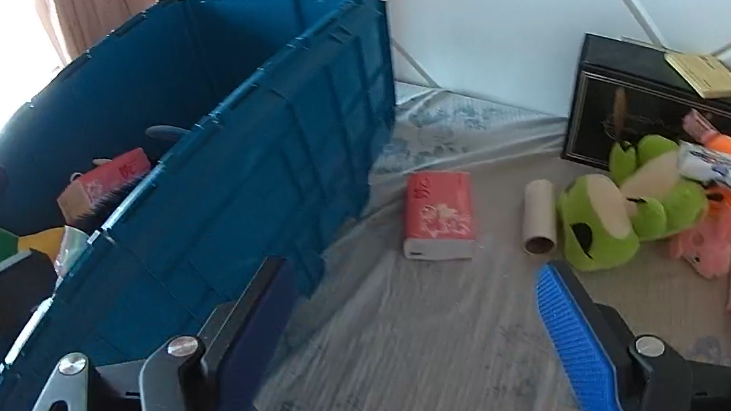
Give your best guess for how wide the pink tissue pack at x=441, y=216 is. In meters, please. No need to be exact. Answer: ~0.09 meters
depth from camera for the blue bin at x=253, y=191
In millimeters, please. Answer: ~310 millimeters
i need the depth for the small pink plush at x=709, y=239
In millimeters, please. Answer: ~438 millimeters
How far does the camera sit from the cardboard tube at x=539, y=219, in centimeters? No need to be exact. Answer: ~52 centimeters
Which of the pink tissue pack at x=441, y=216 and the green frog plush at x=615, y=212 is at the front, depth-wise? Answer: the green frog plush
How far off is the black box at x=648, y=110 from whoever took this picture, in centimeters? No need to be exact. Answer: ~52 centimeters
